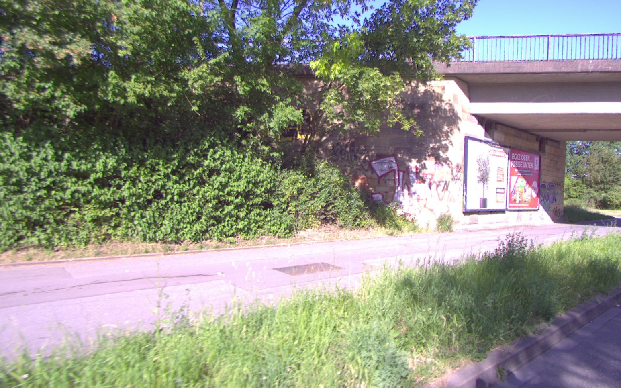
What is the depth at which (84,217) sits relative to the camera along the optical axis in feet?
24.7

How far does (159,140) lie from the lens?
8.32 m

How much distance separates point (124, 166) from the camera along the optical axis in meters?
7.82

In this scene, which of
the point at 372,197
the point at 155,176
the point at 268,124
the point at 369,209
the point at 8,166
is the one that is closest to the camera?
the point at 8,166

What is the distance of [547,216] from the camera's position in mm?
20944

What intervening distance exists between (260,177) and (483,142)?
10177 mm

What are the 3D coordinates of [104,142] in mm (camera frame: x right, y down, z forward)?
(-3966, -953, 7626)

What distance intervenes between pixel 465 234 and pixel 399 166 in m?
3.23

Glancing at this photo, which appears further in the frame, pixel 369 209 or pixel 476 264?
pixel 369 209

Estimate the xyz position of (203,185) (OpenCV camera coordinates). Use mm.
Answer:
(-2463, -179, 9168)

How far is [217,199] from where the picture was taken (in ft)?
29.4

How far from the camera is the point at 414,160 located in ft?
48.1

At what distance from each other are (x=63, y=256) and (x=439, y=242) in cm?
914

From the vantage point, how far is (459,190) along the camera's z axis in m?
14.9

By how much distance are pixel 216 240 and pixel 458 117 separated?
1009 centimetres

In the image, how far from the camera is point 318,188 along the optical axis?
11.7 m

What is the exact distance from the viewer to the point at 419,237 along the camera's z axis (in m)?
12.2

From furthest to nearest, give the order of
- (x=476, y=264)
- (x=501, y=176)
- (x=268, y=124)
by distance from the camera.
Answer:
(x=501, y=176), (x=268, y=124), (x=476, y=264)

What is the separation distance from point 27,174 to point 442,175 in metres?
12.4

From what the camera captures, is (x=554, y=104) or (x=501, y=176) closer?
(x=554, y=104)

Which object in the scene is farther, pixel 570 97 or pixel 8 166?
pixel 570 97

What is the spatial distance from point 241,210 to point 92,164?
338cm

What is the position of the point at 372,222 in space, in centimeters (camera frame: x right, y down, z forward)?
(203, 89, 1299)
